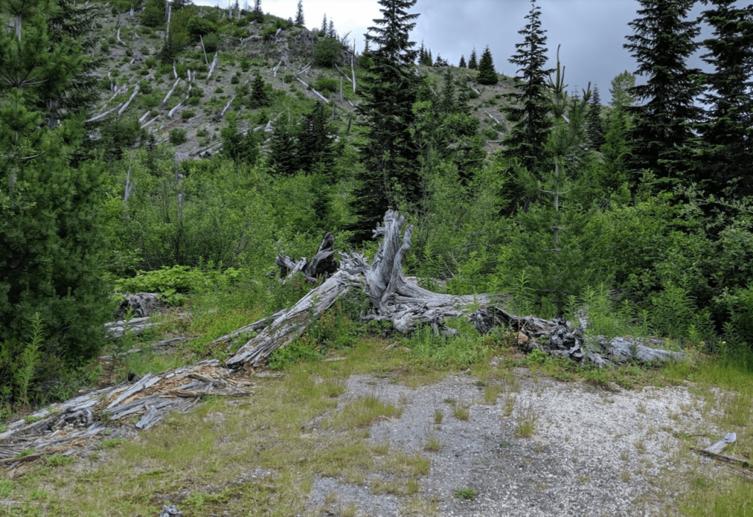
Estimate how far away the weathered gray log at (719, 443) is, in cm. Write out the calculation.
Opposite edges: (708, 452), (735, 433)
True size ≈ 37.4 cm
Size in the image = √((735 - 708)² + (452 - 433)²) = 33 px
Focal length ≈ 430 px
Depth = focal length × true size / size in the image = 430 × 37.4 / 33 = 487.3 cm
